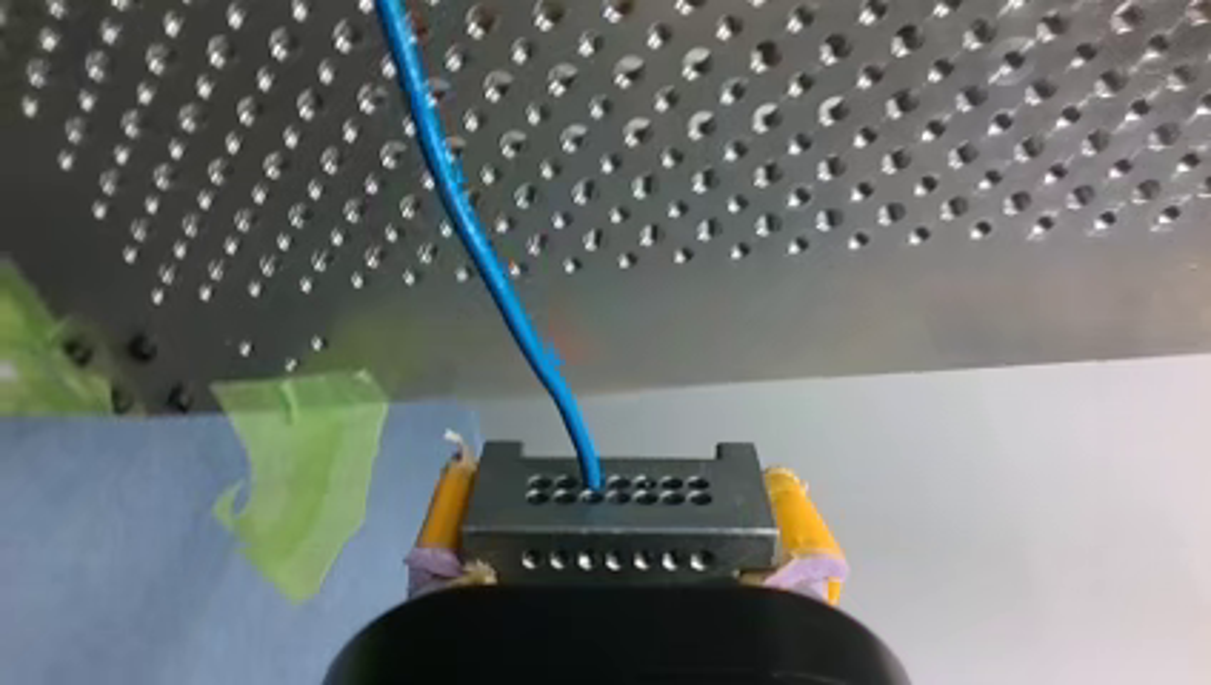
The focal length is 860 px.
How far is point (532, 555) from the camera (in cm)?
11.4
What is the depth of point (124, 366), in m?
0.360
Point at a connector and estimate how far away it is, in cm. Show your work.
Position in the image: (621, 549)
Endpoints: (464, 512), (772, 512)
Size in the image = 772 - 464 = 308 px
Real size ~ 4.1 cm
Depth = focal length * real size / size in the image = 860 * 4.1 / 308 = 11.4 cm
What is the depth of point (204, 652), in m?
0.553
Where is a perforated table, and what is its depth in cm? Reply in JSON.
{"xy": [883, 158], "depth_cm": 27.4}
